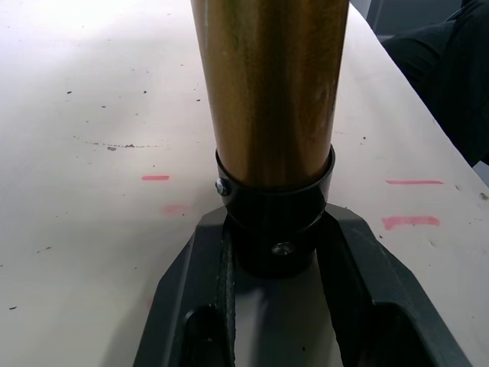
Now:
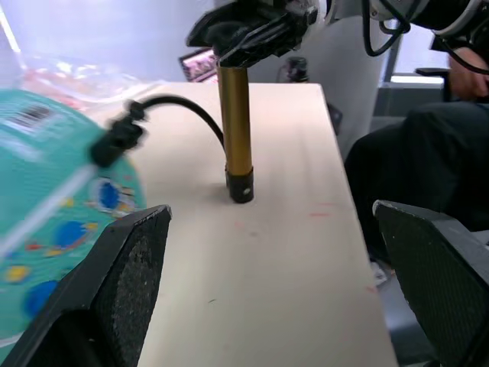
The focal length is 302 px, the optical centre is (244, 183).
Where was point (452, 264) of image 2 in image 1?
on the gripper
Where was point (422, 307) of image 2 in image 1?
on the gripper
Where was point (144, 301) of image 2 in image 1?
on the gripper
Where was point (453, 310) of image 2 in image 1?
on the gripper
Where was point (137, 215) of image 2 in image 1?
on the gripper
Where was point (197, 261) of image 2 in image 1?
out of view
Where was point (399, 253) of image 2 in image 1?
on the gripper
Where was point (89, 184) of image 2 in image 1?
out of view
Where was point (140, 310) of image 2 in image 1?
on the gripper
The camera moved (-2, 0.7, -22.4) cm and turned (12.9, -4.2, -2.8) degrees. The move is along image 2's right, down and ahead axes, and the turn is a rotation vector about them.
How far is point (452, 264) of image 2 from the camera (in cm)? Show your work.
In image 1: it moves with the camera, so can't triangulate
Depth by eye: about 6.6 cm
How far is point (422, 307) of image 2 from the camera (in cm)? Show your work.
In image 1: it moves with the camera, so can't triangulate
Depth by eye: about 7.7 cm
